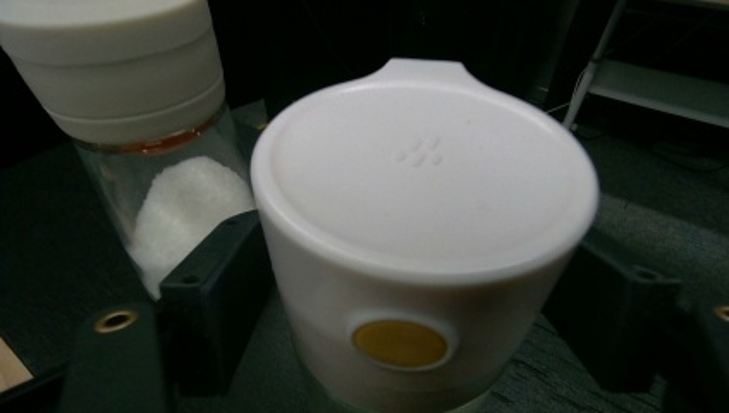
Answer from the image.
which farther pixel <674, 258> or pixel <575, 128>: Pixel <575, 128>
pixel <685, 178> depth from viewpoint: 1.66 m
nearer item, pixel <635, 169> vs pixel <600, 97>: Pixel <635, 169>
depth at pixel <588, 128>: 1.94 m
pixel <609, 147> range from camera: 1.82 m
